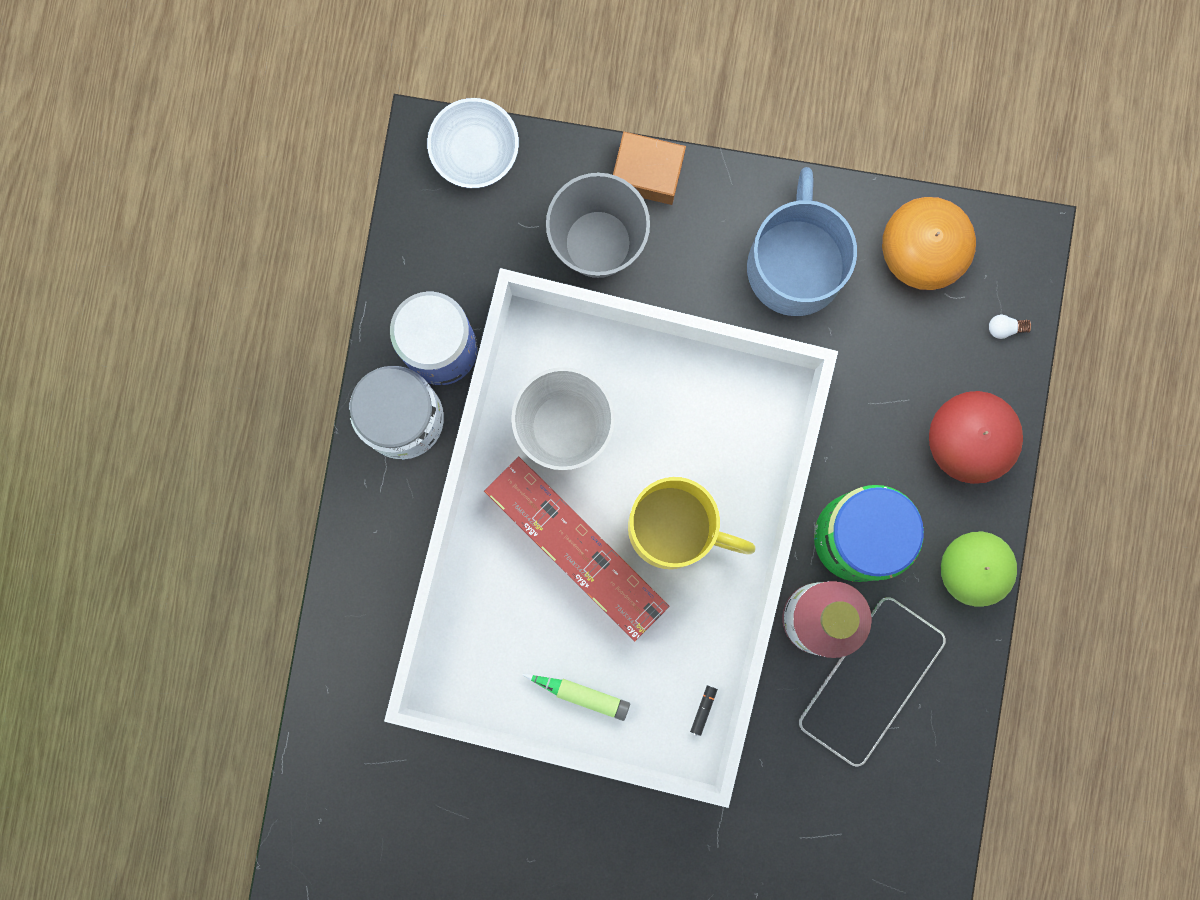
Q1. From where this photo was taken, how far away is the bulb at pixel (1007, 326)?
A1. The camera is 168 cm from the bulb at pixel (1007, 326).

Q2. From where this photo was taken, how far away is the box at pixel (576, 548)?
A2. The camera is 165 cm from the box at pixel (576, 548).

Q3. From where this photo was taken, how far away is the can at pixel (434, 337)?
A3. The camera is 158 cm from the can at pixel (434, 337).

